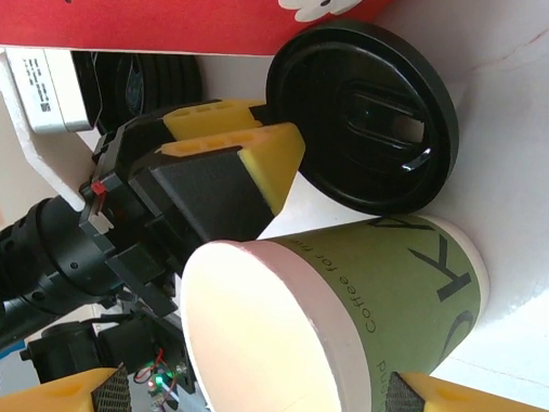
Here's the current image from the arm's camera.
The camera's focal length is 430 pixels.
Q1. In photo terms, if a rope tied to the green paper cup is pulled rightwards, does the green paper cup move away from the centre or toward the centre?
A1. away from the centre

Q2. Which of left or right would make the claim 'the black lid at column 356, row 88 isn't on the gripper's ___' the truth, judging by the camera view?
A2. left

